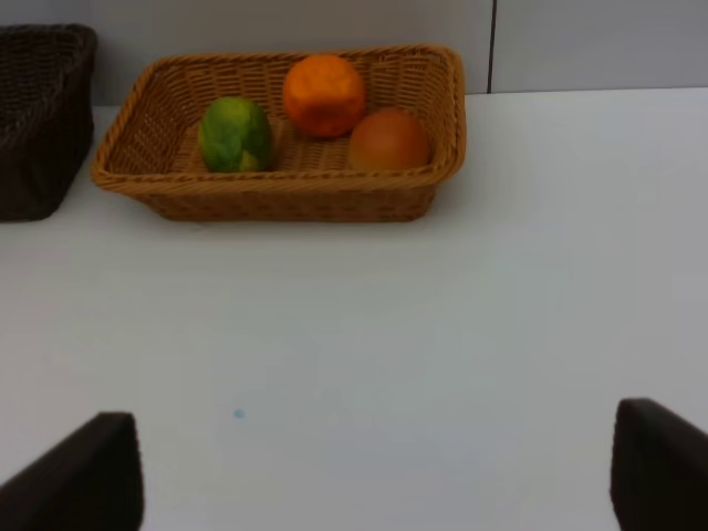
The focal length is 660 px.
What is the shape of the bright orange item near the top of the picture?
The bright orange item is roughly round.
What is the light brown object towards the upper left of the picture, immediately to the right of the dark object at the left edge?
A wicker basket
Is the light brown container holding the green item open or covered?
Open at the top
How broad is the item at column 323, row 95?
73mm
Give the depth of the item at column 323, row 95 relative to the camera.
568mm
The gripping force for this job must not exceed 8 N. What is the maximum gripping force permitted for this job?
8 N
